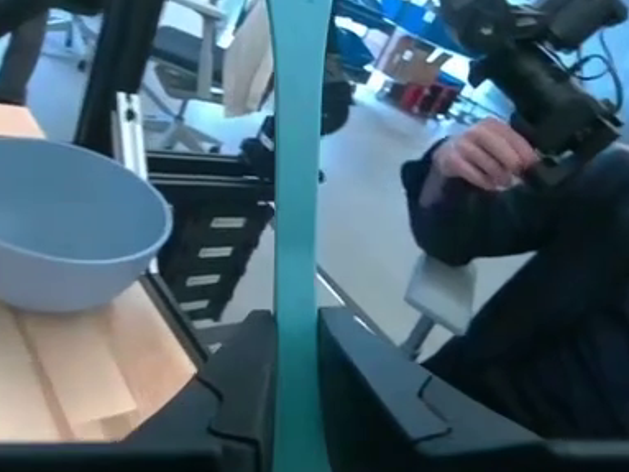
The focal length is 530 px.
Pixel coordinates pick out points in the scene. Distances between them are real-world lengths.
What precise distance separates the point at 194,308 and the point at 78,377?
346 millimetres

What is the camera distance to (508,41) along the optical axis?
464 millimetres

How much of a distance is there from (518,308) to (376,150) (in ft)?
12.151

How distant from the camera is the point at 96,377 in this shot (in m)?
0.318

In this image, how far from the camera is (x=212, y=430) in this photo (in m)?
0.059

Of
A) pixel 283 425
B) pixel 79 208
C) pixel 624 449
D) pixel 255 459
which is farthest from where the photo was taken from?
pixel 79 208

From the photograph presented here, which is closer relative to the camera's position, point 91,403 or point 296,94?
point 296,94

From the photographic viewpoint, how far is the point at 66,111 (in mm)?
2411

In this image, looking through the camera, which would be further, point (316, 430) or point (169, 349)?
point (169, 349)

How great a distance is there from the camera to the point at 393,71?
566.4 centimetres

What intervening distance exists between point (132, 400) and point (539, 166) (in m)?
0.374

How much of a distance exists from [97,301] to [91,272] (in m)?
0.041

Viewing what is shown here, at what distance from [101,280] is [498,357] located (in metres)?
0.680

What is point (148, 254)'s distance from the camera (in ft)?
1.075

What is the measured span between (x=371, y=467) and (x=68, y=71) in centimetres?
325.6

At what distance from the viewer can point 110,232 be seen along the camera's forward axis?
15.39 inches

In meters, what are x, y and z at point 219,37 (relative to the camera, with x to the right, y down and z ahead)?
(-0.419, -0.865, 2.288)

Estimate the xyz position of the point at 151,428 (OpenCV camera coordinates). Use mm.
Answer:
(-19, 22, 60)

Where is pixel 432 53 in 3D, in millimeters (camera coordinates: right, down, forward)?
(1182, -1857, 5606)

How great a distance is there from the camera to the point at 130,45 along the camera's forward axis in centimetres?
41.3

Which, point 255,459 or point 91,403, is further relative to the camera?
point 91,403

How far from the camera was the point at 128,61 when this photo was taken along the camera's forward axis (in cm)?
42.0

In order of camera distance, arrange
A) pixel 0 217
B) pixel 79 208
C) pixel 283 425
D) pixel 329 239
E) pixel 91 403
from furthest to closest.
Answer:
pixel 329 239, pixel 79 208, pixel 0 217, pixel 91 403, pixel 283 425
